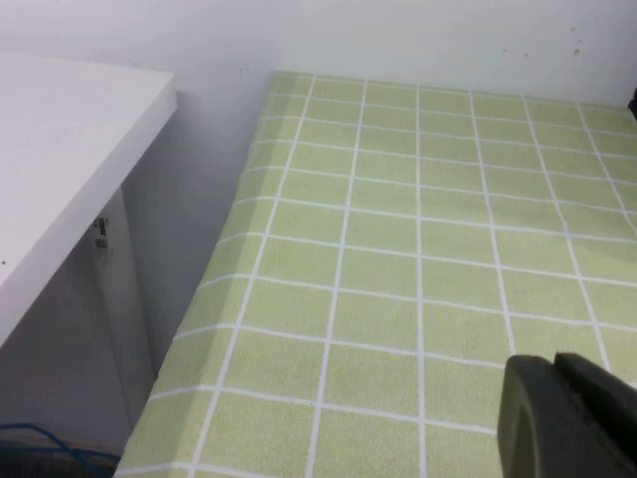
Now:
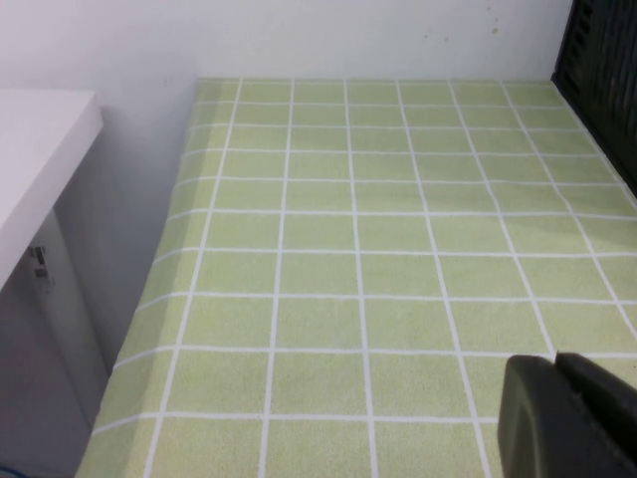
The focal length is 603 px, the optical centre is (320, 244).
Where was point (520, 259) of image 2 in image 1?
[584, 282]
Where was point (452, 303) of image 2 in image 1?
[512, 318]
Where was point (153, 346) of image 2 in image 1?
[214, 322]
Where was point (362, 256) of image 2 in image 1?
[424, 261]
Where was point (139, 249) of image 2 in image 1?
[194, 231]
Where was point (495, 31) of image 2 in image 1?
[577, 51]
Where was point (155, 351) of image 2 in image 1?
[215, 327]
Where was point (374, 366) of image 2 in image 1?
[429, 370]
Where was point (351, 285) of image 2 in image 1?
[411, 287]
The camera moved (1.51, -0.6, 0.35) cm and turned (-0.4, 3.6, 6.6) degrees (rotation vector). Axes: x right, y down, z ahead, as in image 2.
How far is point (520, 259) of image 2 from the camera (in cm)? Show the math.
Match in image 1: (584, 282)
Lens distortion: small
With the camera's turn undone = (584, 282) rotated by (0.4, -3.6, -6.6) degrees = (542, 249)
Parallax in x = 542 − 520 = 22 px
Pixels from centre = 542 − 320 = 222 px
Depth = (focal length × move right − pixels from centre × move ahead) / parallax = (603 × 1.51 − 222 × 0.35) / 22 = (910.53 − 77.7) / 22 = 832.83 / 22 = 37.9 cm
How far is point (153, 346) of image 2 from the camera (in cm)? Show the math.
Match in image 1: (214, 322)
Lens distortion: small
With the camera's turn undone = (214, 322) rotated by (0.4, -3.6, -6.6) degrees = (184, 333)
Parallax in x = 184 − 153 = 31 px
Pixels from centre = 184 − 320 = -136 px
Depth = (focal length × move right − pixels from centre × move ahead) / parallax = (603 × 1.51 − (-136) × 0.35) / 31 = (910.53 − (-47.6)) / 31 = 958.13 / 31 = 30.9 cm
